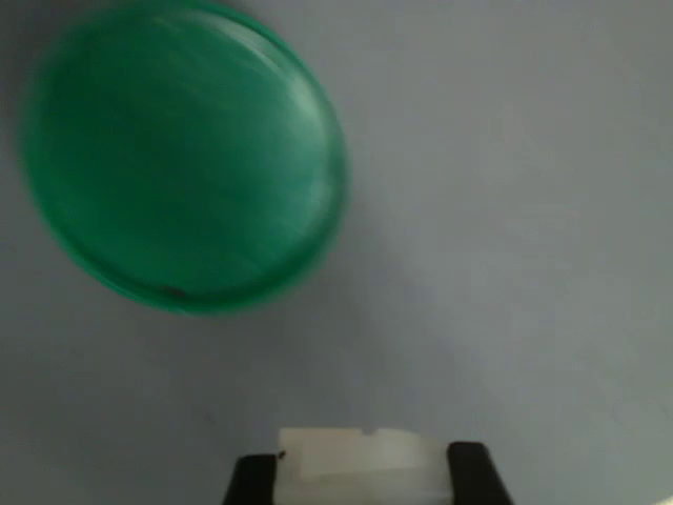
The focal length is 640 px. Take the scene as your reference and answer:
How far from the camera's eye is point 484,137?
0.615 ft

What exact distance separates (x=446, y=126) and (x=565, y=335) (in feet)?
0.271

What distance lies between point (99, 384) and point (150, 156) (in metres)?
0.081

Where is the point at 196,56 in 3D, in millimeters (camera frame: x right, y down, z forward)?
(-38, -53, 172)

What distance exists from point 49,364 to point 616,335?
0.611ft

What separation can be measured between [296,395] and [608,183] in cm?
12.1

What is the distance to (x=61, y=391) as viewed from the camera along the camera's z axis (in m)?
0.212

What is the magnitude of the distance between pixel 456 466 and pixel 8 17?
0.158 metres

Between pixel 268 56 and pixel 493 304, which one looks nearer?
pixel 268 56

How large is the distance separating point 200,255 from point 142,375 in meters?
0.049

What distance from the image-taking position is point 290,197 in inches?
7.37

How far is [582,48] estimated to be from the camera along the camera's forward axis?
0.180m

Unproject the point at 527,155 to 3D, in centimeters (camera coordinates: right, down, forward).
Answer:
(5.6, -2.9, 19.0)

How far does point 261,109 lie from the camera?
178 millimetres

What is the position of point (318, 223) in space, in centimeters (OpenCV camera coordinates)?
(-0.6, -0.9, 19.1)

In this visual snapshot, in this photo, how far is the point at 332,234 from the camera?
0.193 metres

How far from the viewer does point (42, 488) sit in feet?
0.744

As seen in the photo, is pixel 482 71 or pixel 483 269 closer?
pixel 482 71

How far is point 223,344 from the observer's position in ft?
0.685

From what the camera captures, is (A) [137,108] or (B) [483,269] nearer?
(A) [137,108]

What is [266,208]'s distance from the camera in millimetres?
188
